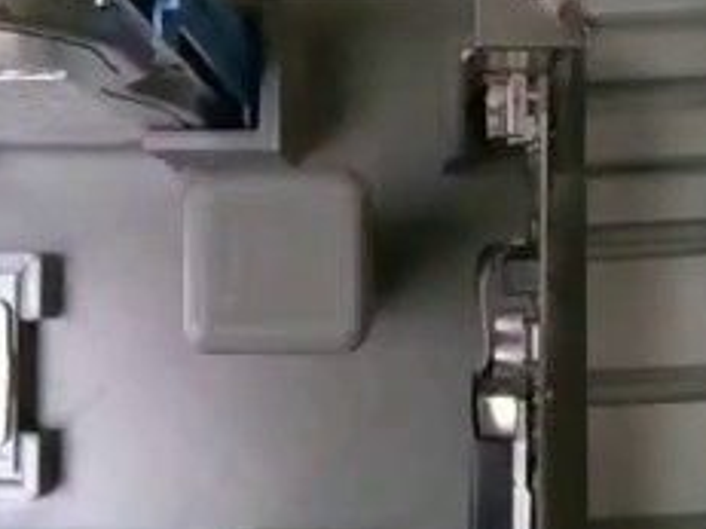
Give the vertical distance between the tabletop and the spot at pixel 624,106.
Its height is 0.000 meters.
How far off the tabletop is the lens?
The camera is at 0.330 meters.
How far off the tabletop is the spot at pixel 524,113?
Its height is 0.083 meters.
